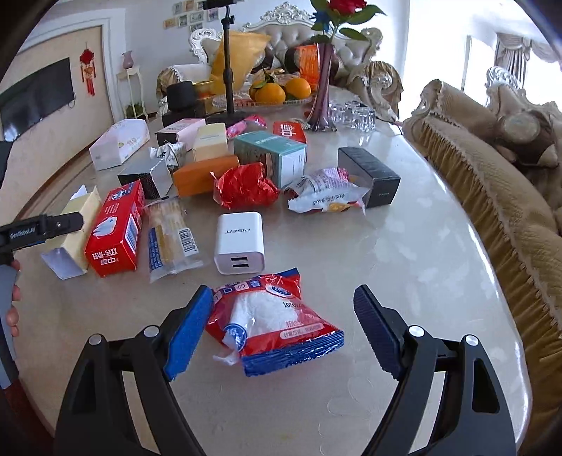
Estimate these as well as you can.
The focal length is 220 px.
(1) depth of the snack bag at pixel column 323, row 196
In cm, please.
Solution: Roughly 17.0 cm.
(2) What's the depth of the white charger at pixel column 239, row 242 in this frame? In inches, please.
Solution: It's about 5.9 in away.
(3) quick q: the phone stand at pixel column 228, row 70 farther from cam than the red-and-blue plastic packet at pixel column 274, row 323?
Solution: yes
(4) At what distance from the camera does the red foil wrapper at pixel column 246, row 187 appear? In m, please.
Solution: The red foil wrapper at pixel column 246, row 187 sits about 0.180 m away.
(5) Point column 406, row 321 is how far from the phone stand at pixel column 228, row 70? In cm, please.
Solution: I'd say 51.6 cm.
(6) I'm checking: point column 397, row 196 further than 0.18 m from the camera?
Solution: yes
